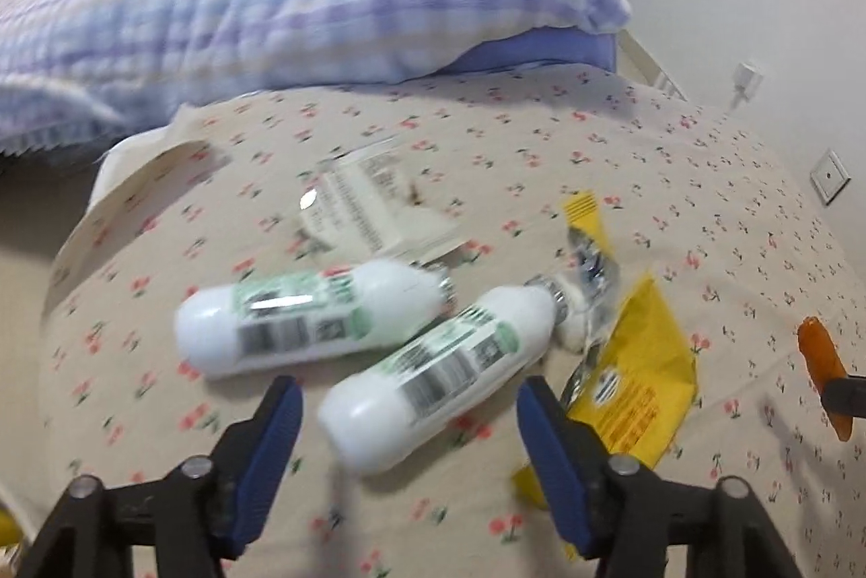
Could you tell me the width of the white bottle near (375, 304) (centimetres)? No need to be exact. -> That'd be about 4 cm.
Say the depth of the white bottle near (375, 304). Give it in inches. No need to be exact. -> 6 in, roughly.
